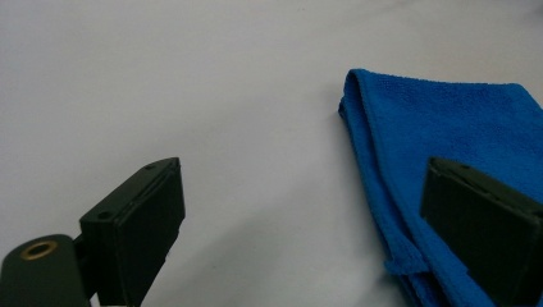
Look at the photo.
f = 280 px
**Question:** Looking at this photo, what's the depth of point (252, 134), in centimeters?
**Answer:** Approximately 18.3 cm

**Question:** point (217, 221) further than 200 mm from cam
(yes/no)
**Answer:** No

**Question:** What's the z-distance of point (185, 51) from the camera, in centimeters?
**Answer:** Approximately 22.9 cm

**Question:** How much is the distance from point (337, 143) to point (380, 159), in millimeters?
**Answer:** Approximately 34 mm

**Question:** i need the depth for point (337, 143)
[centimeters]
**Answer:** Approximately 18.6 cm

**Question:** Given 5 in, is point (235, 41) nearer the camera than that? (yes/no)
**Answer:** No

